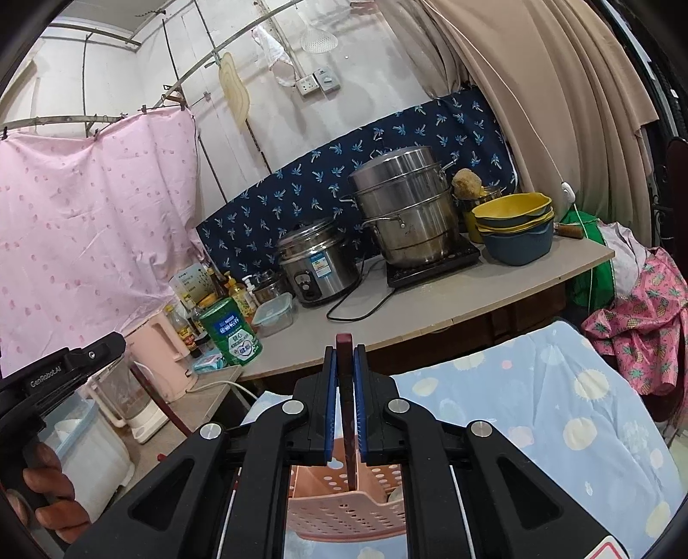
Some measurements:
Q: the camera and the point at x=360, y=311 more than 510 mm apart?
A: Yes.
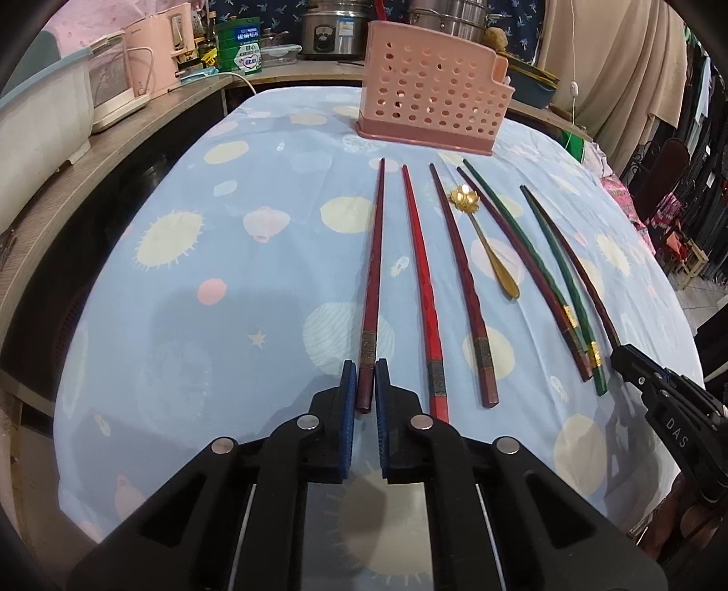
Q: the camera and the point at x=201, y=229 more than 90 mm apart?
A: Yes.
